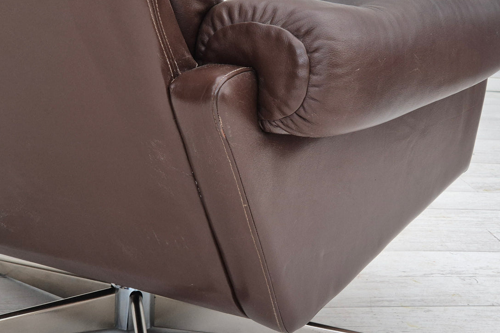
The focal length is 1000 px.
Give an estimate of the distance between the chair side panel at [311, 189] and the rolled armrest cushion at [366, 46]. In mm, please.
Best guess: 274mm.

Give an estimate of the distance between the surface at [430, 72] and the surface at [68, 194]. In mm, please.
Best guess: 628mm.

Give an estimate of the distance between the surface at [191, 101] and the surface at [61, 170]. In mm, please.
Best guess: 312mm.

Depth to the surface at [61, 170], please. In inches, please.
About 63.9in.

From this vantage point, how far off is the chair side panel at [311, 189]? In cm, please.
That's 163.2cm.

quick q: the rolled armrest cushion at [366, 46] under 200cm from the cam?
Yes

